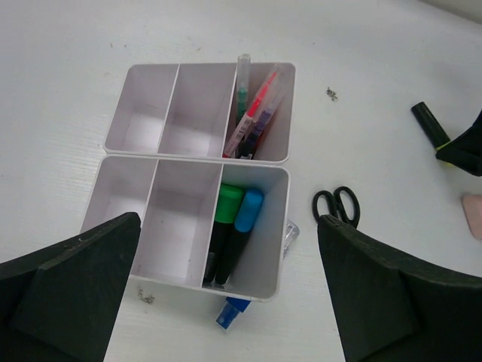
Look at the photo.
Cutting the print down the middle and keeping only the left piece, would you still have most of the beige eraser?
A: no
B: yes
A
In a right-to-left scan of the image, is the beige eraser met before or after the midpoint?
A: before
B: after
A
